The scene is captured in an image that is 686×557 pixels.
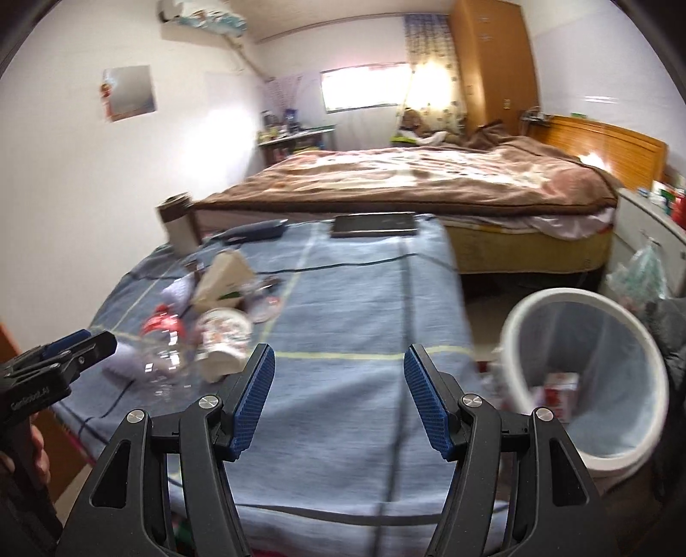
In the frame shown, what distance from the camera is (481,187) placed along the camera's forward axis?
31.86 inches

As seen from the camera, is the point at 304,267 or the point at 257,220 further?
the point at 257,220

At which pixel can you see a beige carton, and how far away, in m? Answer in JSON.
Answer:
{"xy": [223, 274], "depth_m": 0.300}

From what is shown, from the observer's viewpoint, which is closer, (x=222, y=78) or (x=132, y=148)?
(x=132, y=148)

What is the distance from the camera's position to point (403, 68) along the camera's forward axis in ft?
6.572

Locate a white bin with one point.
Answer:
(588, 373)

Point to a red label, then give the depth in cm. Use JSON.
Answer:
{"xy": [161, 323], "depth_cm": 23.7}

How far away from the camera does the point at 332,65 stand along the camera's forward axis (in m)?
2.129

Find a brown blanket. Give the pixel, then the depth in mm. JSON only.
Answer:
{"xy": [429, 180], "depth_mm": 918}

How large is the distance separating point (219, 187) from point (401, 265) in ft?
6.685

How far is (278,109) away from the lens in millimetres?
2495

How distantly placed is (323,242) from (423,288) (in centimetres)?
21.3

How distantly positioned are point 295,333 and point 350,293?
0.083 m

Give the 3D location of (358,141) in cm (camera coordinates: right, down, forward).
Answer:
(24.8, -157.3, 260.0)

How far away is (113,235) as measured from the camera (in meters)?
1.043

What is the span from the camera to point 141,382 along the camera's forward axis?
23.4 cm

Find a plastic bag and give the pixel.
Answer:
(643, 270)

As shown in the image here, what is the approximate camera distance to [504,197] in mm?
703

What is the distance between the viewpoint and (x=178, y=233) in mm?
489

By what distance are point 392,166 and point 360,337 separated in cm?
119.0

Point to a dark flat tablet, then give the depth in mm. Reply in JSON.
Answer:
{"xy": [375, 225], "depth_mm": 462}

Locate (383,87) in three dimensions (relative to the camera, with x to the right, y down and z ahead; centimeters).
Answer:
(49.6, -208.1, 219.0)

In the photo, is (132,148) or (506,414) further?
(132,148)
